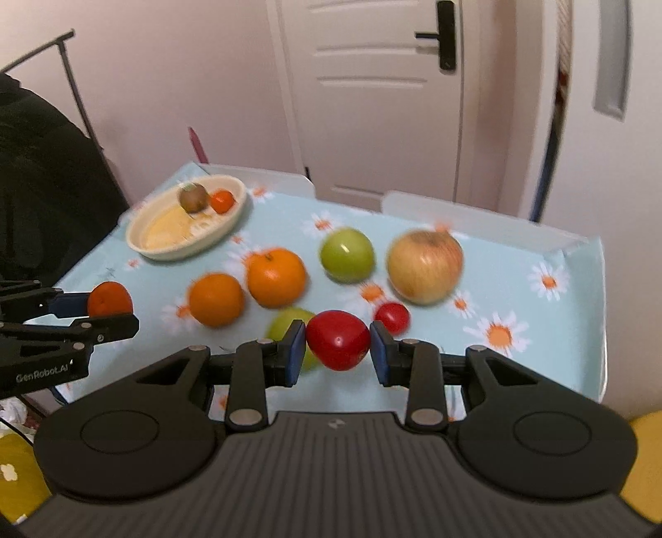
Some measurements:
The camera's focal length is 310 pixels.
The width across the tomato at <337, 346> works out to 29 millimetres.
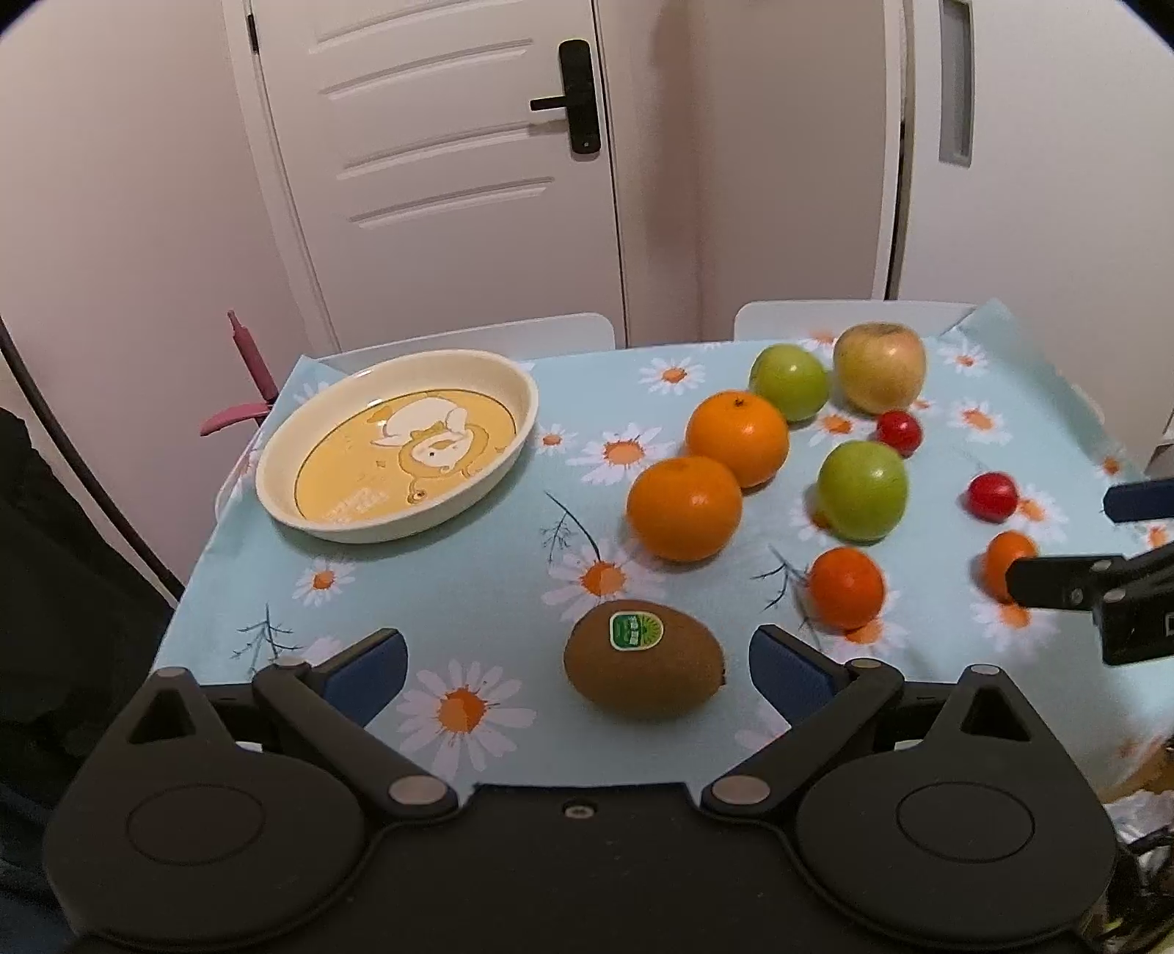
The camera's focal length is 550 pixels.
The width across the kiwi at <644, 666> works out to 48 millimetres.
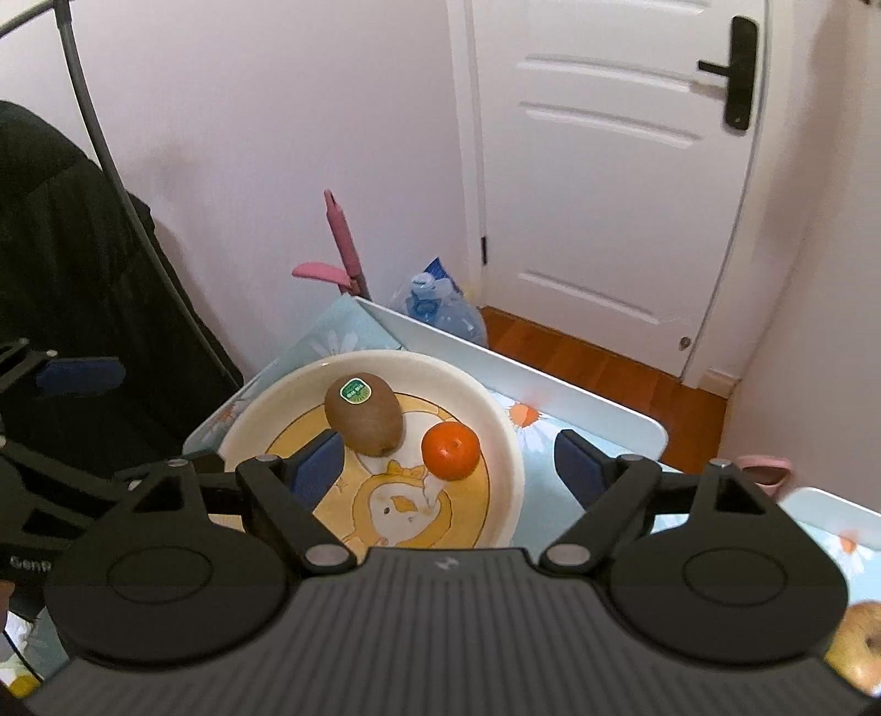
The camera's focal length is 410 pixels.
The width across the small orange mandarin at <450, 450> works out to 37 millimetres.
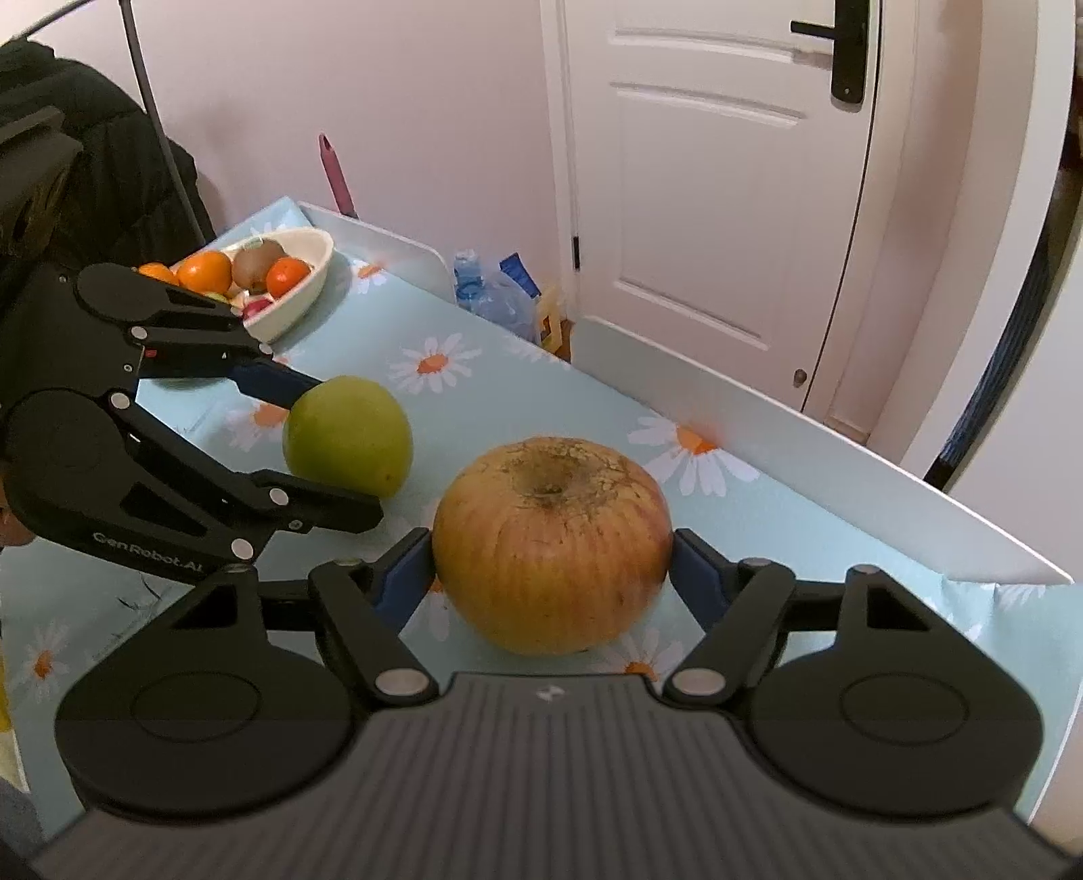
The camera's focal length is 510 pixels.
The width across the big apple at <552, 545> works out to 60 millimetres.
